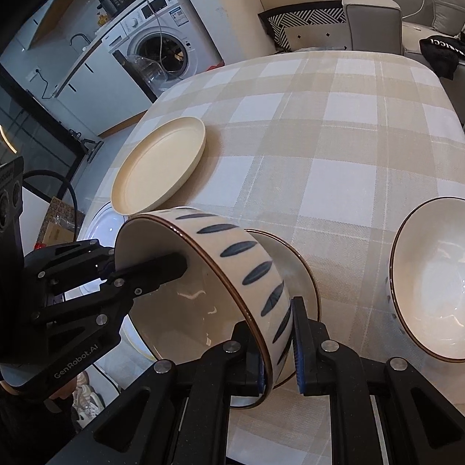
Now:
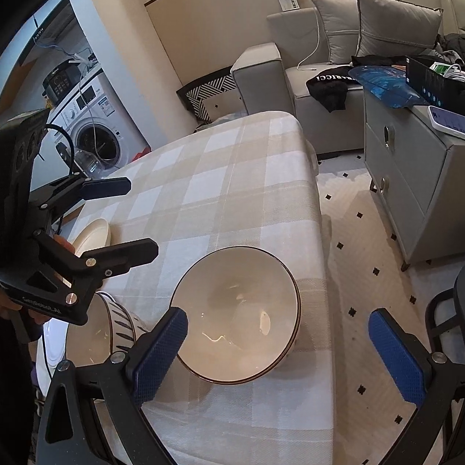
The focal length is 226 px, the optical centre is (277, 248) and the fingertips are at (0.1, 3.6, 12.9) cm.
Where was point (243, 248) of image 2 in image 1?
out of view
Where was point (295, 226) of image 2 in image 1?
out of view
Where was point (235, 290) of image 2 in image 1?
[440, 245]
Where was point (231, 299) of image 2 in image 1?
[429, 253]
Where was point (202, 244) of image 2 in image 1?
[366, 174]
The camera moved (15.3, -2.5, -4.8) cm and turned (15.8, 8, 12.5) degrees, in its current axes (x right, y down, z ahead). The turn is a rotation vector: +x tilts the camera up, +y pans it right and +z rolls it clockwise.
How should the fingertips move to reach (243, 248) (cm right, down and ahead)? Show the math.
In image 1: out of view, so can't triangulate
Depth ≈ 19.4 cm
Right of the camera = (x - centre x) * depth / focal length = (243 - 277) * 19.4 / 226 = -2.9 cm
Down from the camera = (y - centre y) * depth / focal length = (248 - 248) * 19.4 / 226 = 0.0 cm
From the fingertips = (right, down, depth) - fingertips = (-2.9, 0.0, 19.4) - (0.1, 3.6, 12.9) = (-3.0, -3.6, 6.5) cm
Between the fingers? no
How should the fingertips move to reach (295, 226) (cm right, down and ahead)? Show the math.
In image 1: out of view, so can't triangulate
Depth ≈ 27.0 cm
Right of the camera = (x - centre x) * depth / focal length = (295 - 277) * 27.0 / 226 = 2.2 cm
Down from the camera = (y - centre y) * depth / focal length = (226 - 248) * 27.0 / 226 = -2.6 cm
From the fingertips = (right, down, depth) - fingertips = (2.2, -2.6, 27.0) - (0.1, 3.6, 12.9) = (2.1, -6.2, 14.1) cm
Between the fingers? no
